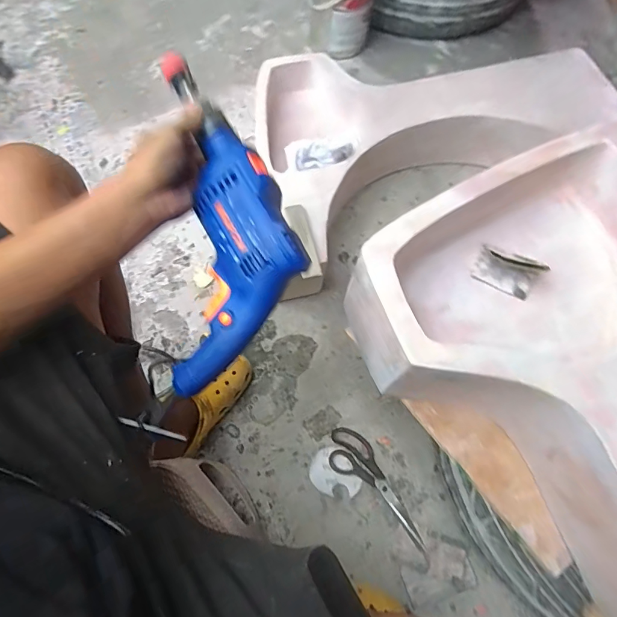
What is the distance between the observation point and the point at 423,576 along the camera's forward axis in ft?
2.163

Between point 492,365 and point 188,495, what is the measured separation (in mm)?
409

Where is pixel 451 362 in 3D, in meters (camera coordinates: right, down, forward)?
(0.136, 0.053, 0.398)

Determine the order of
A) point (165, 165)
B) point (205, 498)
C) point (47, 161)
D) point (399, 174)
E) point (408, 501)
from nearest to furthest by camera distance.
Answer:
point (165, 165), point (47, 161), point (205, 498), point (408, 501), point (399, 174)

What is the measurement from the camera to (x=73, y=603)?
26.0cm

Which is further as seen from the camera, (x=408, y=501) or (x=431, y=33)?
(x=431, y=33)

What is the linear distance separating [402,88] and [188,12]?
776 millimetres

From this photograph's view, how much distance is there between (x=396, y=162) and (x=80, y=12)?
110.1cm

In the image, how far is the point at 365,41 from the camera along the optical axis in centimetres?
120.7

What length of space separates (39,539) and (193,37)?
1336 mm

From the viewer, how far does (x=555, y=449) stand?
435 millimetres

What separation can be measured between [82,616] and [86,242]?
28.5cm

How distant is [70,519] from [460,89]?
1078 mm

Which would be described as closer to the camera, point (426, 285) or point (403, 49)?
point (426, 285)

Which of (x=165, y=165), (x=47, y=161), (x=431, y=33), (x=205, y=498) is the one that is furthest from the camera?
(x=431, y=33)

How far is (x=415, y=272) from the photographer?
0.519m

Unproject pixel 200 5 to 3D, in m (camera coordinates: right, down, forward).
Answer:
(-0.355, -0.980, 1.345)

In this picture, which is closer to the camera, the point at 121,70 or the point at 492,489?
the point at 492,489

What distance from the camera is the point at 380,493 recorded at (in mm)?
706

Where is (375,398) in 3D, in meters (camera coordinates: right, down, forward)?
(0.128, 0.176, 0.793)

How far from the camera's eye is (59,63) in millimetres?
1137

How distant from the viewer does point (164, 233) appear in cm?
90.2

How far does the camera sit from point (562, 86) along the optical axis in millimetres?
990
